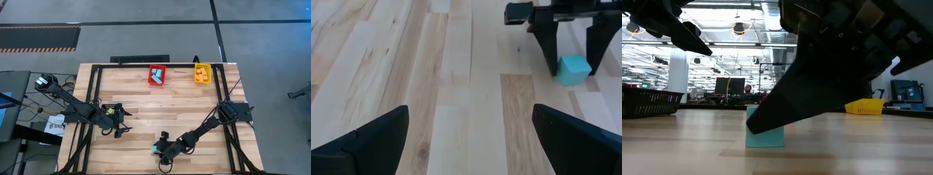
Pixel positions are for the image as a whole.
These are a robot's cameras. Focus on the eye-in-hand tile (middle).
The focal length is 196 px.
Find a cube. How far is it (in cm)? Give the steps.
Location: (574, 69)
Edges: (574, 54), (574, 84)
Apparent size = 84 - 54 = 30 px
Physical size ≈ 4.1 cm
Depth = focal length * physical size / apparent size = 196 * 4.1 / 30 = 26.8 cm
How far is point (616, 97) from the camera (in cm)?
26.1
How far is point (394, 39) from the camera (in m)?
0.343
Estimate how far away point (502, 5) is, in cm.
39.0
